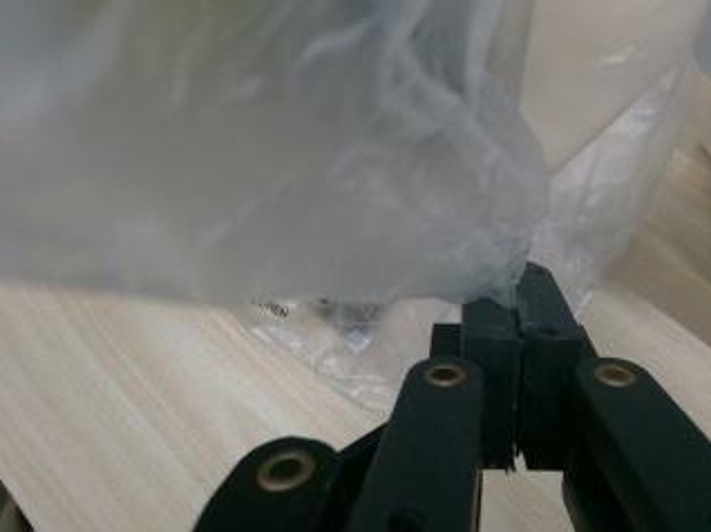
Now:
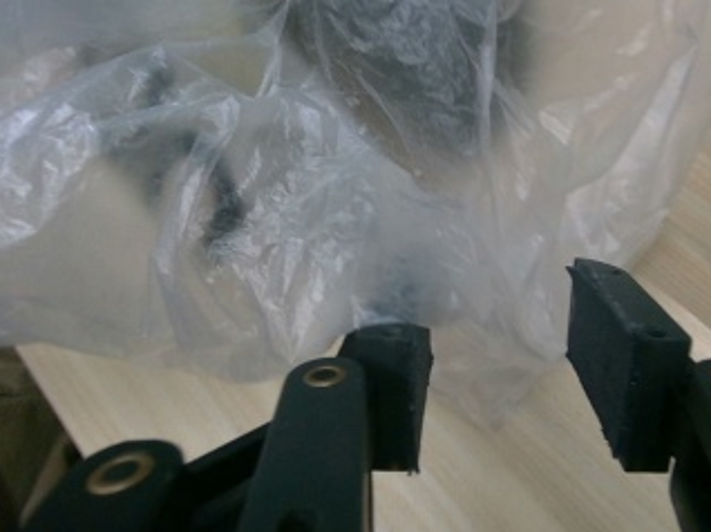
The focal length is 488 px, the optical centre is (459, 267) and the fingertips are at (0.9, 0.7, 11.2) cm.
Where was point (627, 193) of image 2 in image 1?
[601, 207]
